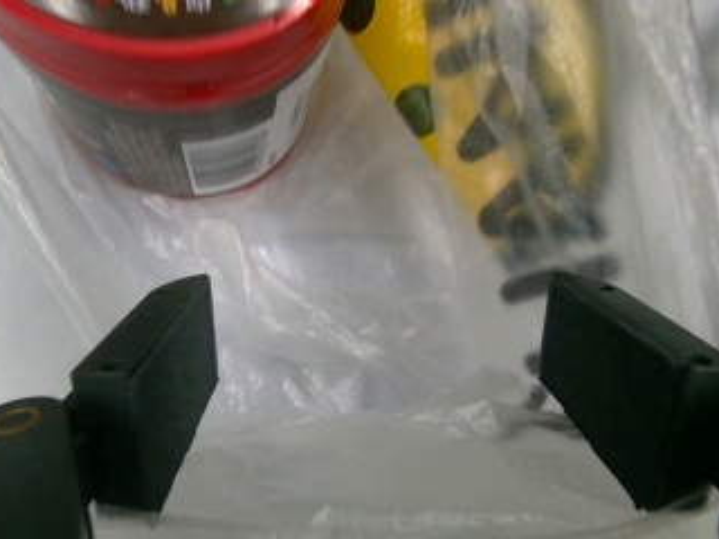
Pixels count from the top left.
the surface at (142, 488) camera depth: 6 centimetres
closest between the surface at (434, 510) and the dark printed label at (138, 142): The dark printed label at (138, 142)
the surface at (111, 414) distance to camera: 6 centimetres
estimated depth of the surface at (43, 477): 5 centimetres
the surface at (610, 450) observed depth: 8 centimetres
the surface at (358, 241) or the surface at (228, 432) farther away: The surface at (358, 241)
